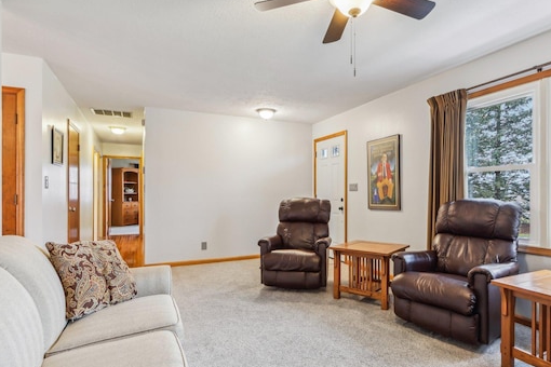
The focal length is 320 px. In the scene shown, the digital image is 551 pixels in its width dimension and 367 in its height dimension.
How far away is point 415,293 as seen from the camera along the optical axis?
2454mm

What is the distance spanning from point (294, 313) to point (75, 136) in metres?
3.98

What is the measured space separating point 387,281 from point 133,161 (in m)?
10.2

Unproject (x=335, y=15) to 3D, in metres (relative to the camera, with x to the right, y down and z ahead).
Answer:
(0.38, -1.04, 2.01)

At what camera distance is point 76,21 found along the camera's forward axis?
2627 millimetres

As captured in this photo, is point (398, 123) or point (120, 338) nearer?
point (120, 338)

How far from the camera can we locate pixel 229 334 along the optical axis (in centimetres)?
260

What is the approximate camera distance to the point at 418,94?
3796 mm

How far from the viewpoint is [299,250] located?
3.81 m

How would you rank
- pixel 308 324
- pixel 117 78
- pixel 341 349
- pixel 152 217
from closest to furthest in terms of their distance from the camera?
pixel 341 349 → pixel 308 324 → pixel 117 78 → pixel 152 217

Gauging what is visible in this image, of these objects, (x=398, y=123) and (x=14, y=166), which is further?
(x=398, y=123)

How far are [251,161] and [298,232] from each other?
1.99m

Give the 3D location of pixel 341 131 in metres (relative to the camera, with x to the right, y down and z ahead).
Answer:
(1.11, -0.86, 5.29)

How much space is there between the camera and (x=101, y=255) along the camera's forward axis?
84.7 inches

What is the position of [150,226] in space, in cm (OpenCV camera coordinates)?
(-186, 65, 503)

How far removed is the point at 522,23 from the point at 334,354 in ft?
9.47

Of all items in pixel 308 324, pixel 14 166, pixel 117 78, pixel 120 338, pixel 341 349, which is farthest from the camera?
pixel 117 78

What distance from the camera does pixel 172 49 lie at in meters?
3.07

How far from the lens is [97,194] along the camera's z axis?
7.76 metres

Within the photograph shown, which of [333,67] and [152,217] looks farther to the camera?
[152,217]

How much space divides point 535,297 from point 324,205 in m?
2.63

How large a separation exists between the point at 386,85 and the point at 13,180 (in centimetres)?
406

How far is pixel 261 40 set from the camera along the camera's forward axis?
9.28 ft
